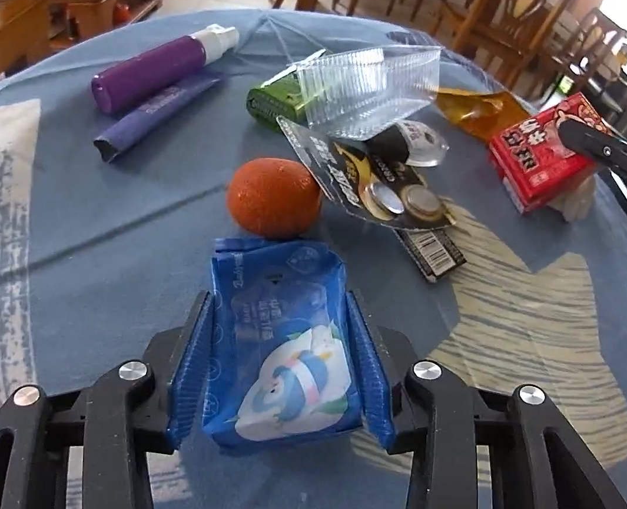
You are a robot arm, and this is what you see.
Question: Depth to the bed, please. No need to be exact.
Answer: bed not found

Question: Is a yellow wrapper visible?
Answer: yes

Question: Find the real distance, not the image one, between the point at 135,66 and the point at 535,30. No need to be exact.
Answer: 196 cm

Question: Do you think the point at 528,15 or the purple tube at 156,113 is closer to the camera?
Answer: the purple tube at 156,113

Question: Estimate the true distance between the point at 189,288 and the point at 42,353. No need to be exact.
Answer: 6 cm

